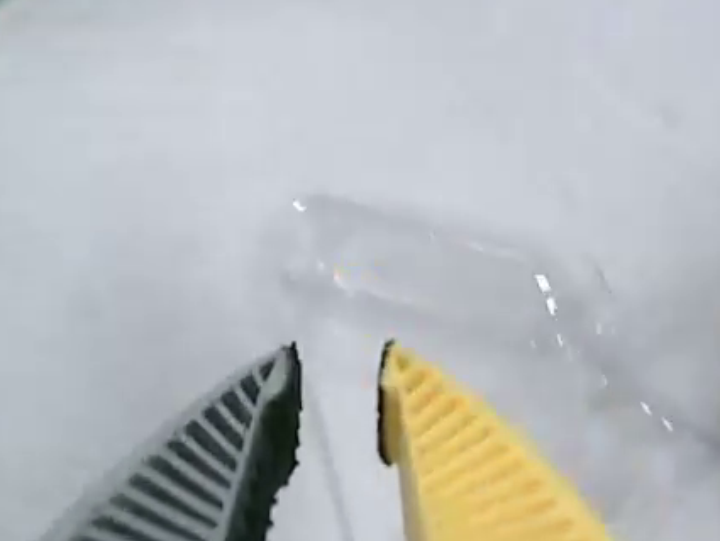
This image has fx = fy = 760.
<question>which is nearer, point <339, 268> or point <158, 139></question>
<answer>point <339, 268></answer>
<question>What distance separates point <531, 141> from the camera? In mm, please.</question>
<answer>252 mm</answer>
<question>Compute the depth of point <663, 75> in camera coordinates. In mm, please.</question>
<answer>239 mm</answer>
<question>Point <476, 255>: less than 390 mm from camera? Write 1 for yes and 0 for no.</question>
<answer>1</answer>
